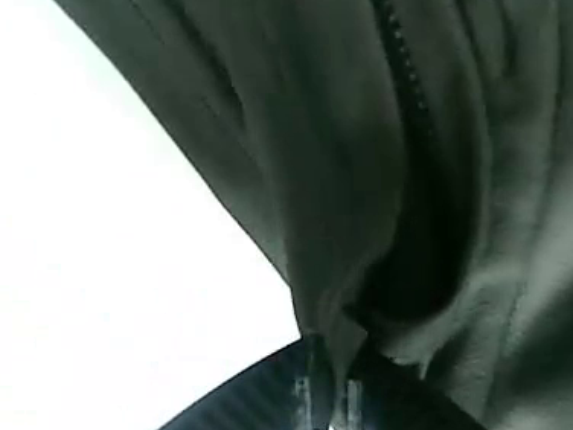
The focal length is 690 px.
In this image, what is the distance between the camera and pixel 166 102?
0.453ft

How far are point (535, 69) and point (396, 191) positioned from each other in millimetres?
34

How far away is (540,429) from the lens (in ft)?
0.506

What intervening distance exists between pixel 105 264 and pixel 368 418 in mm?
84

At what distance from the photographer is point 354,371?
5.08 inches

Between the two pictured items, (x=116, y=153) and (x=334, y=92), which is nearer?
(x=334, y=92)

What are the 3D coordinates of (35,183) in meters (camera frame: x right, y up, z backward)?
(-0.055, 0.007, -0.163)

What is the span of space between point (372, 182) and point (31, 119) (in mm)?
73

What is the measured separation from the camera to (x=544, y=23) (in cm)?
11.4

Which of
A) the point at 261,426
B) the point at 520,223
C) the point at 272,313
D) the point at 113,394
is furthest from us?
the point at 113,394

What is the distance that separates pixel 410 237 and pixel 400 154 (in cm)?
1.8

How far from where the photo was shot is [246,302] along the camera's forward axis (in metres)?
0.167

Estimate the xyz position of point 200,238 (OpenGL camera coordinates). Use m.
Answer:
(-0.019, -0.005, -0.160)

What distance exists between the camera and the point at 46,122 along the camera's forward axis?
0.153 meters

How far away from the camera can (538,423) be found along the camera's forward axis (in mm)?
154

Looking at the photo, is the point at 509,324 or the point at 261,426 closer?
the point at 261,426

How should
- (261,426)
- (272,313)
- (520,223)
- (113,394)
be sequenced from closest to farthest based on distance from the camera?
(261,426), (520,223), (272,313), (113,394)

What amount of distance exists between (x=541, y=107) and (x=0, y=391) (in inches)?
6.69

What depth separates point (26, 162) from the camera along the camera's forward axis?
0.160m

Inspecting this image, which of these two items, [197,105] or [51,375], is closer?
[197,105]

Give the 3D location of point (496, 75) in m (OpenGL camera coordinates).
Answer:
(0.037, 0.025, -0.120)

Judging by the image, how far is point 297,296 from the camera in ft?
0.469
